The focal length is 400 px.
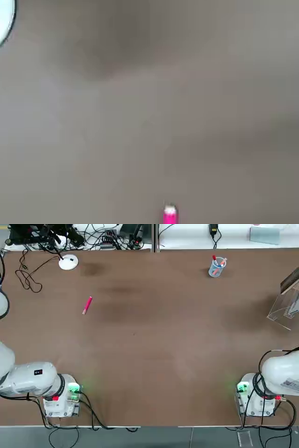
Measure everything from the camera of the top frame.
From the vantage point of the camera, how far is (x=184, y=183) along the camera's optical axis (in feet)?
1.650

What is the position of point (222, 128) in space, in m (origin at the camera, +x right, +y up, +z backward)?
(0.093, -0.021, -0.499)

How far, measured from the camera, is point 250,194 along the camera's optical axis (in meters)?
0.502

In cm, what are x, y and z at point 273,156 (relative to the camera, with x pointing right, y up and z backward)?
(15.8, -5.6, -50.0)

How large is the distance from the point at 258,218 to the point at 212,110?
0.497 feet

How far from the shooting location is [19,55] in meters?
0.499

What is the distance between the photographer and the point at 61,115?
50.2cm

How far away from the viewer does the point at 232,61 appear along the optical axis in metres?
0.495

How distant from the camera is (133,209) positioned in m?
0.505

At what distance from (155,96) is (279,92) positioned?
0.515 feet

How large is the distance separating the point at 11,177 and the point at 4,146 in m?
0.040

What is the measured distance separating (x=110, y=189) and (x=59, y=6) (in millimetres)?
238

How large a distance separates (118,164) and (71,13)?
198mm

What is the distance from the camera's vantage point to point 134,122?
1.642 feet

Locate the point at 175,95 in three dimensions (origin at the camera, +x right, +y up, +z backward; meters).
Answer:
(0.033, 0.020, -0.498)

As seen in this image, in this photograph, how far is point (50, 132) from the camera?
1.650ft

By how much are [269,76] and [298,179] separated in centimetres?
13.7

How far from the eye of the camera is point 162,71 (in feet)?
1.630
